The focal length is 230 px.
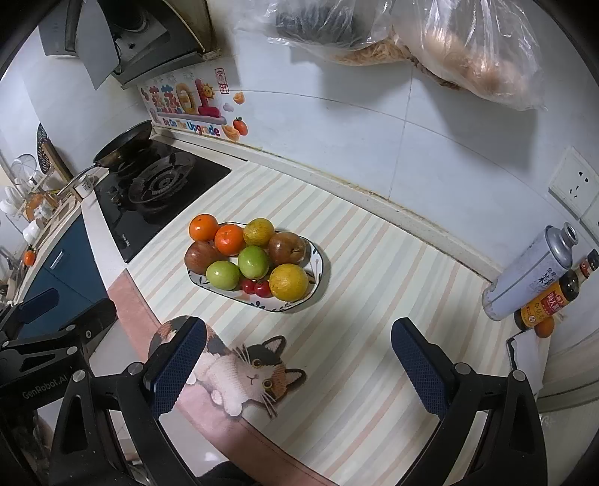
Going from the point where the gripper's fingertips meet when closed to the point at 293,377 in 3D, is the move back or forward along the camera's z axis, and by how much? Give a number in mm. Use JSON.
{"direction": "forward", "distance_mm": 201}

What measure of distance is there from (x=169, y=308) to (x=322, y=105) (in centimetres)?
50.4

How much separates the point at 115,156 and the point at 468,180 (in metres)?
1.079

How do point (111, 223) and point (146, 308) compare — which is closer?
point (146, 308)

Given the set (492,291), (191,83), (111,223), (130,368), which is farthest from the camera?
(111,223)

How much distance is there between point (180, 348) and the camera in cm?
8.4

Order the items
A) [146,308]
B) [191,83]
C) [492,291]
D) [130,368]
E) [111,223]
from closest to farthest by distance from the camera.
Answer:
[130,368], [492,291], [146,308], [191,83], [111,223]

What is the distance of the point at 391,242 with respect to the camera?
0.452 m

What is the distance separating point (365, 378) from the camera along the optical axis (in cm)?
31.7

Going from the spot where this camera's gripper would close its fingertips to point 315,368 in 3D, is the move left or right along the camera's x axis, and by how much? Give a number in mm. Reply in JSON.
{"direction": "right", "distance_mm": 26}

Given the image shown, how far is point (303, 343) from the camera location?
0.360 m

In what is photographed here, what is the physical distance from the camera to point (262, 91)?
0.426 metres

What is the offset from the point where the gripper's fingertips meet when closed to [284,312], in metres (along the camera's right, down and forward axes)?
(-0.024, 0.064, 0.263)

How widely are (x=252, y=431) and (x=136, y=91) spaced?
142.9cm

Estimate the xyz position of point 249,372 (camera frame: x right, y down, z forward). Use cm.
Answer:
(-7.9, 19.3, 33.9)

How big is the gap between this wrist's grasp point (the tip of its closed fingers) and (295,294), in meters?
0.228

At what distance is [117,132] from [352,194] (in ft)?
3.970

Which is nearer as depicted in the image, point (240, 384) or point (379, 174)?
point (240, 384)

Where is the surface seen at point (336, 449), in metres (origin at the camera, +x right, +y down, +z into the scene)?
(0.059, 0.299, 0.255)

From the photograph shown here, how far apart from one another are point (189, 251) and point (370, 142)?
390 mm

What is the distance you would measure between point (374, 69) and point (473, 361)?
521 millimetres

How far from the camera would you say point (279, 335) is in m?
0.370

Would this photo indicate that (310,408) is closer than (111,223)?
Yes

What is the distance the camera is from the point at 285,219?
0.509 meters

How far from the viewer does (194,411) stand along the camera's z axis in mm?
299

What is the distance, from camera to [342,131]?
39.8 cm

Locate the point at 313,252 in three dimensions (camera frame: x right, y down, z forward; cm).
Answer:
(2.8, -0.3, 42.5)
